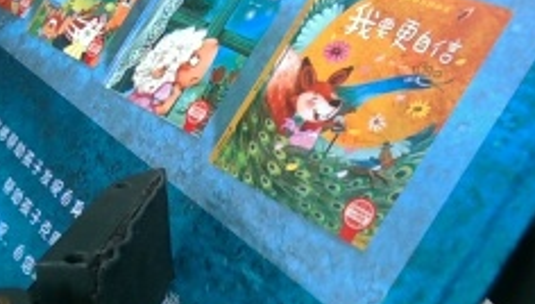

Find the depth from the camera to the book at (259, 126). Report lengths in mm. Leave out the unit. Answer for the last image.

95

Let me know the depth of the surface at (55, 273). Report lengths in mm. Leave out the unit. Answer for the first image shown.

64

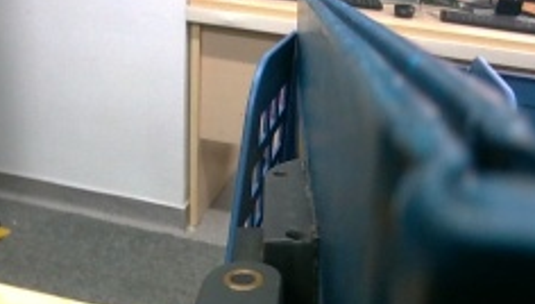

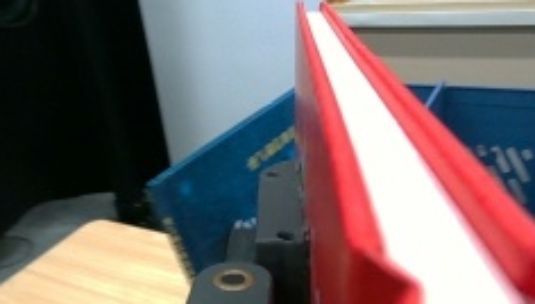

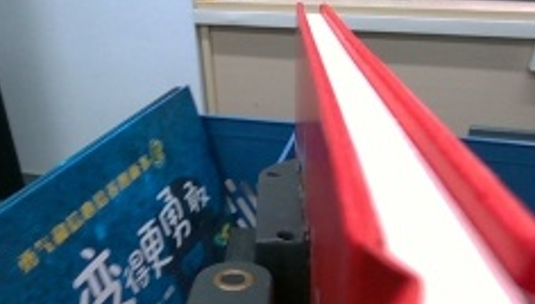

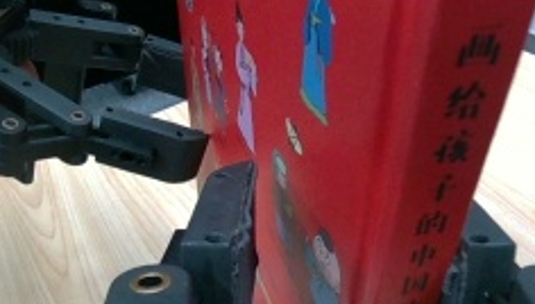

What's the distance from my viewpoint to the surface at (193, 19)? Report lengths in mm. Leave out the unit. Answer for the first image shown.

115

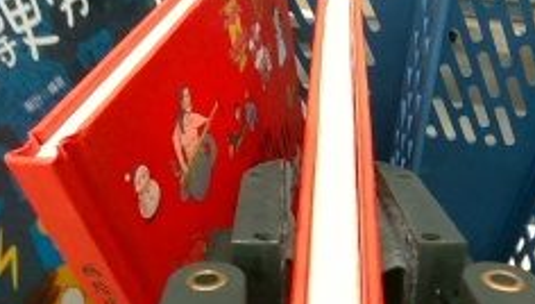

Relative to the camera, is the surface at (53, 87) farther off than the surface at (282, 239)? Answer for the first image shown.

Yes.

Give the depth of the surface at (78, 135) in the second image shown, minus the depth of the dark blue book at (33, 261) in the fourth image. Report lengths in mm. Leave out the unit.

1409

